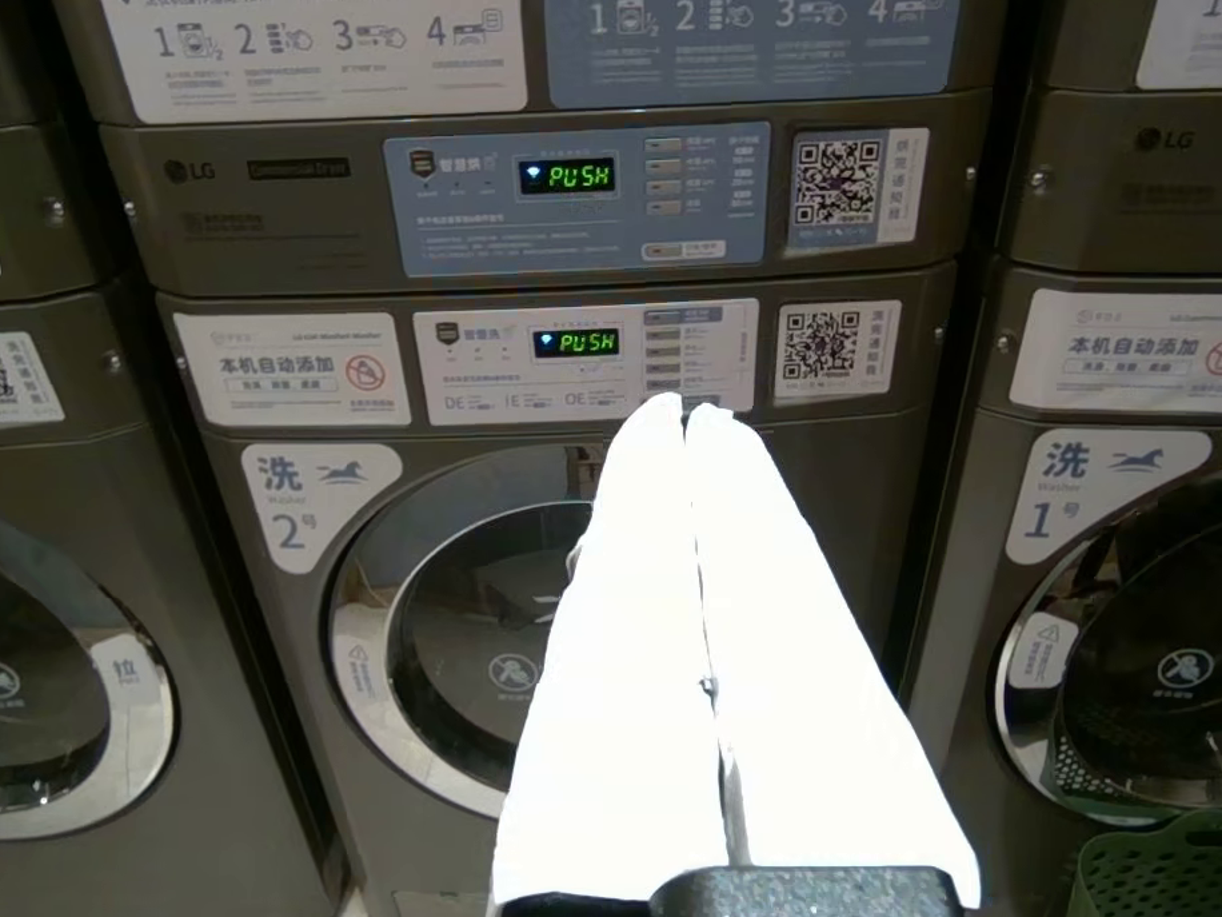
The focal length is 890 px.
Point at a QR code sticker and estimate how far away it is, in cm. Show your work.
Pixel: (837, 171)
Endpoints: (795, 182), (879, 182)
Apparent size = 879 - 795 = 84 px
Physical size: about 6.4 cm
Depth = focal length * physical size / apparent size = 890 * 6.4 / 84 = 67.8 cm
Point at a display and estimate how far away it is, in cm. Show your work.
Pixel: (546, 175)
Endpoints: (519, 178), (614, 174)
Apparent size = sqrt((614 - 519)^2 + (178 - 174)^2) = 95 px
Physical size: about 7.0 cm
Depth = focal length * physical size / apparent size = 890 * 7.0 / 95 = 65.6 cm
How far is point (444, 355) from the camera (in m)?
0.74
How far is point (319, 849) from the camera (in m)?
1.22
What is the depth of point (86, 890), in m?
1.20
